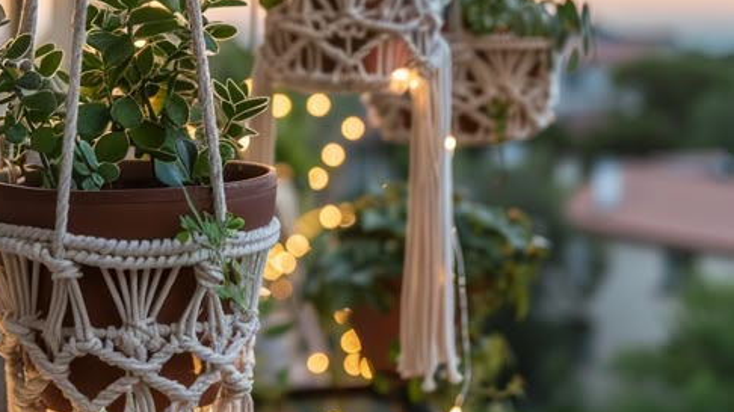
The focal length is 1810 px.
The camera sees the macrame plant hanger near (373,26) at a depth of 1.6 m.
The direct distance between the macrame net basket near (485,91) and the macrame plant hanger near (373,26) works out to 0.4 m.
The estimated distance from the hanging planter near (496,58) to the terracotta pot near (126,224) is 0.9 m.
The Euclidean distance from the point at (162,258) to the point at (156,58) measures 0.2 m.
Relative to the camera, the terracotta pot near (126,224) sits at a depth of 1.2 m.
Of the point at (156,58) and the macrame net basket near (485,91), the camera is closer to the point at (156,58).
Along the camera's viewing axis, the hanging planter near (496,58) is 2.0 m out.
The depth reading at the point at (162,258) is 1.2 m.
